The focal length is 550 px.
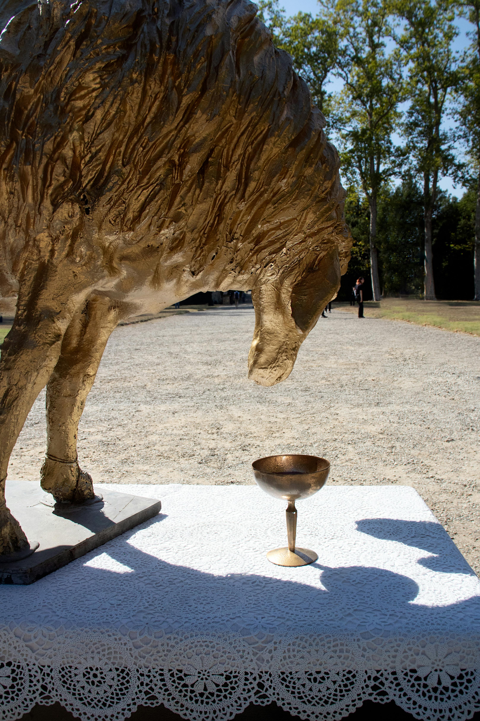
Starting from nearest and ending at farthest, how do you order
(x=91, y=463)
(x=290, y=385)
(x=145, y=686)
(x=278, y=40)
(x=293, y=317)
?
(x=145, y=686), (x=293, y=317), (x=91, y=463), (x=290, y=385), (x=278, y=40)

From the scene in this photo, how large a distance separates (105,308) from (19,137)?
0.81 meters

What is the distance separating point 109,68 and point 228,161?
1.41 feet

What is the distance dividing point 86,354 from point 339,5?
32.0 m

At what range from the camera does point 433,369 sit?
27.5 feet

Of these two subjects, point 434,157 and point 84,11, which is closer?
point 84,11

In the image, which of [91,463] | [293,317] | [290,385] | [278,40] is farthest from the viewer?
[278,40]

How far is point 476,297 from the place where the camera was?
29.7 metres

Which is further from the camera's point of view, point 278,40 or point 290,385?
point 278,40

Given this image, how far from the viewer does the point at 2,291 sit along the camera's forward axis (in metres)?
1.95

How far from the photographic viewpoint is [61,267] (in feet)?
5.75

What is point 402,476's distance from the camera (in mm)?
3912

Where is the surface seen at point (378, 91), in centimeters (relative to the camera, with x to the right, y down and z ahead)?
(714, -1383, 2819)

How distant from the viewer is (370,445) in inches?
186

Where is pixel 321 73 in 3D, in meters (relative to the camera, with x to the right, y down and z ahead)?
(4.13, -14.59, 27.88)

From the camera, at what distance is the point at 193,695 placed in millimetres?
1549

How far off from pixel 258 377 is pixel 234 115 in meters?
0.99

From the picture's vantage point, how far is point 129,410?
6086 millimetres

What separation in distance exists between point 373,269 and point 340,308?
3.80m

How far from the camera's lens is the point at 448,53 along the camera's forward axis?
27.8 metres

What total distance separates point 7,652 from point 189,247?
1.34 m

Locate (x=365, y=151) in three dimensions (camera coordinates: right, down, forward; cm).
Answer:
(656, -1089, 2864)

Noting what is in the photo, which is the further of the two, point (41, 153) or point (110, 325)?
point (110, 325)
